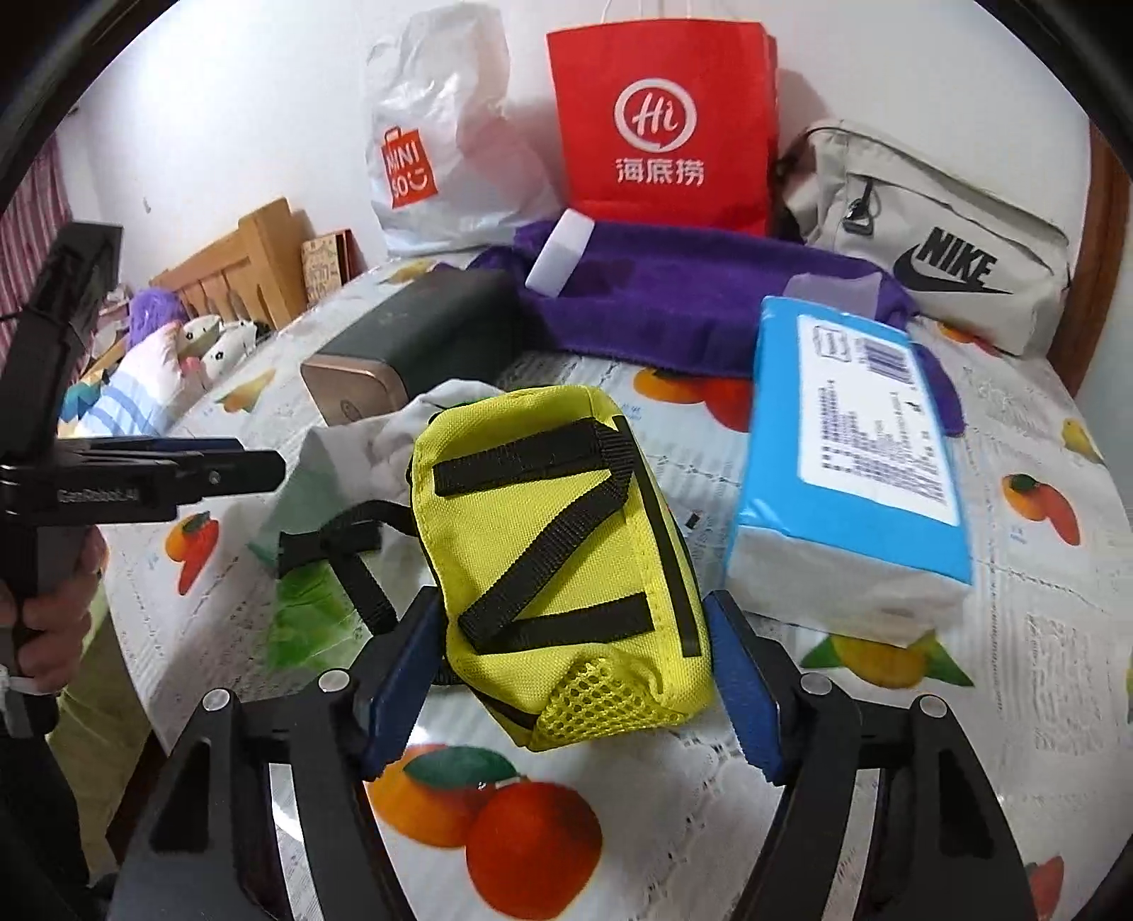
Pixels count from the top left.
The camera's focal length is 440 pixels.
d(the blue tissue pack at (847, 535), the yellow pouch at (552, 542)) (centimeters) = 8.5
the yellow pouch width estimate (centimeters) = 6.5
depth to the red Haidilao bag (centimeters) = 32.9
